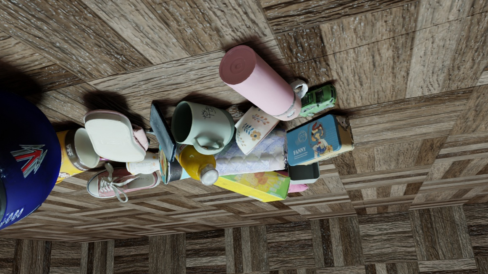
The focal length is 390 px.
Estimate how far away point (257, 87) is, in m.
0.62
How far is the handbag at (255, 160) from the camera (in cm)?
89.9
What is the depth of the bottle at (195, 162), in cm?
81.8
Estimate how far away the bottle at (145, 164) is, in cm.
103.2
